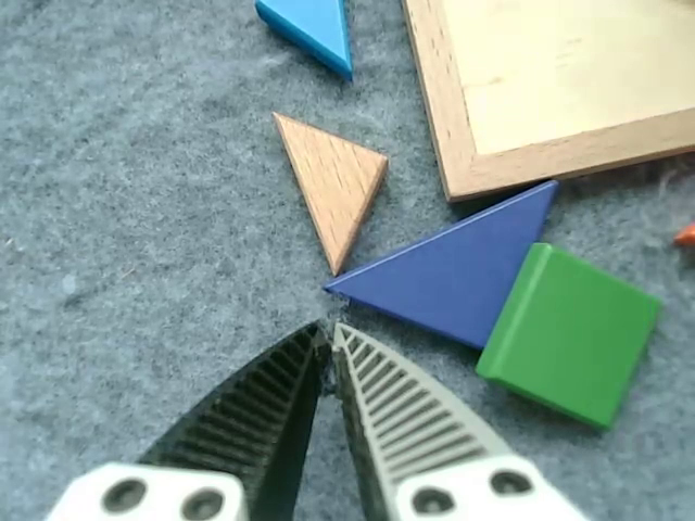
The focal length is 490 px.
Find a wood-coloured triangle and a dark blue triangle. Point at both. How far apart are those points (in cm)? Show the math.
Wood-coloured triangle: at (335, 185), depth ≈ 13.2 cm
Dark blue triangle: at (456, 272), depth ≈ 12.6 cm
Gap in the image plane ≈ 3.9 cm
Depth gap = 13.2 - 12.6 = 0.6 cm
Total distance = √(gap in the image plane² + depth gap²) = √(3.9² + 0.6²) = 3.9 cm
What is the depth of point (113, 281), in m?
0.14
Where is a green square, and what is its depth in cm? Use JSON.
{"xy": [567, 335], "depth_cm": 11.8}
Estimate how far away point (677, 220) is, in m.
0.13
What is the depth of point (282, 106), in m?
0.14
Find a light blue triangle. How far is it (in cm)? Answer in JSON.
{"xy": [313, 26], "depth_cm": 13.6}
